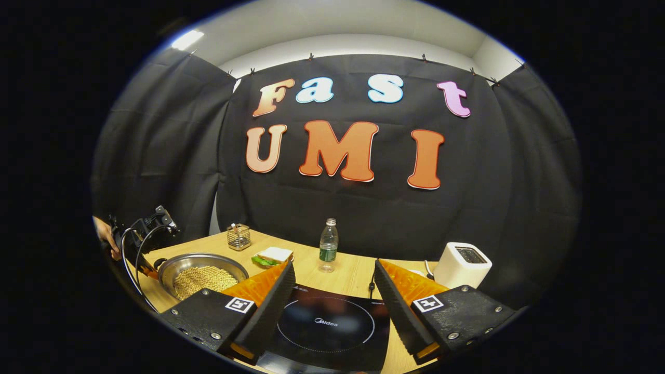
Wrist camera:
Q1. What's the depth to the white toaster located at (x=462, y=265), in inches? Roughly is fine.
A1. The white toaster located at (x=462, y=265) sits about 12 in away.

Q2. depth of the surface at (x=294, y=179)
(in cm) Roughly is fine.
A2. Roughly 82 cm.

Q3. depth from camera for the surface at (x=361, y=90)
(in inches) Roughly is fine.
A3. It's about 25 in away.

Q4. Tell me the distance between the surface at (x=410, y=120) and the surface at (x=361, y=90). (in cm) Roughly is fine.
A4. Just about 29 cm.

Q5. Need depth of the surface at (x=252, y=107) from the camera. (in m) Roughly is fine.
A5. 0.85 m from the camera.

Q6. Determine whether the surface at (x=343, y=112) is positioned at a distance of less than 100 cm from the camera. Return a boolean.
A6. true

